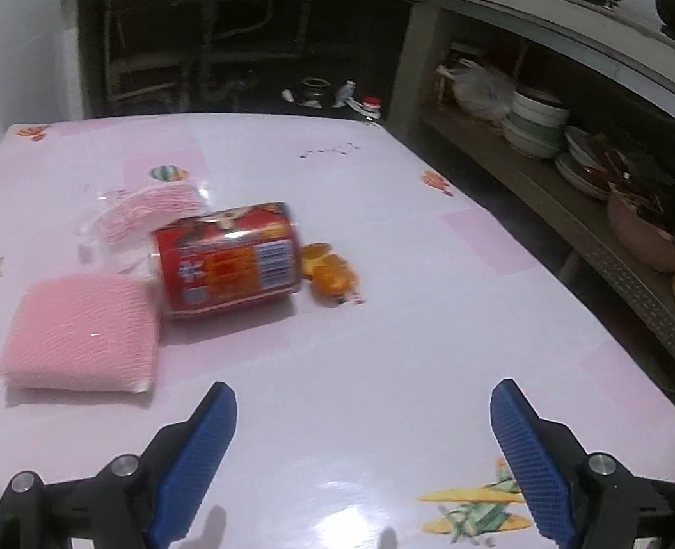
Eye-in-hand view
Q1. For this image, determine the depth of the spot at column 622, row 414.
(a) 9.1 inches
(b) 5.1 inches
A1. (a)

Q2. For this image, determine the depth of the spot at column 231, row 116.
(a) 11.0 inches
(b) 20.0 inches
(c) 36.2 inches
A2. (b)

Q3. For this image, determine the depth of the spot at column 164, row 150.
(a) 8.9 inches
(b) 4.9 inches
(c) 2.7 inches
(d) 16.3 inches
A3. (d)

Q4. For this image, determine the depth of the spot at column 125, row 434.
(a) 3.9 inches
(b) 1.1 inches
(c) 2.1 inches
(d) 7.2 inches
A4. (d)

